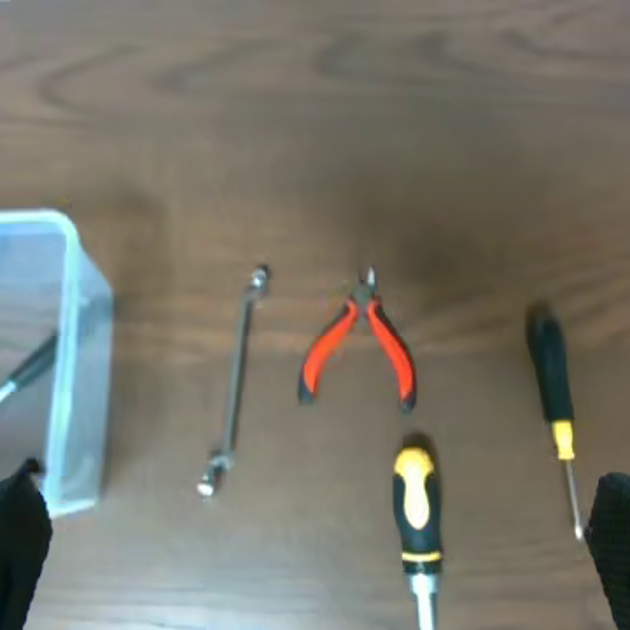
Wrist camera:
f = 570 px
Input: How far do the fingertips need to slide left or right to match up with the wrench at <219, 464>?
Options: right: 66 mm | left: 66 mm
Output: left: 66 mm
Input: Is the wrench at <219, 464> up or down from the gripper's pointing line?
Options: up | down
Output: down
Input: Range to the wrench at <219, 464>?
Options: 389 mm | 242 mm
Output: 389 mm
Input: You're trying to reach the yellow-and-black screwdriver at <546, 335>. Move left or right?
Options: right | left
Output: right
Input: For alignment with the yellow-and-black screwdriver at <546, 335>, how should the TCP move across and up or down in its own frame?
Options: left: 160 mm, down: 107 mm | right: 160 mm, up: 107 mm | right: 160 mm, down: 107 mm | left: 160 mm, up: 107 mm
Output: right: 160 mm, down: 107 mm
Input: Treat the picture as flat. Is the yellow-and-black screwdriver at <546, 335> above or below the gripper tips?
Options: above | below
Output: above
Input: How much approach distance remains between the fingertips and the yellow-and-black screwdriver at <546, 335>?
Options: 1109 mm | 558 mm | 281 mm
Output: 281 mm
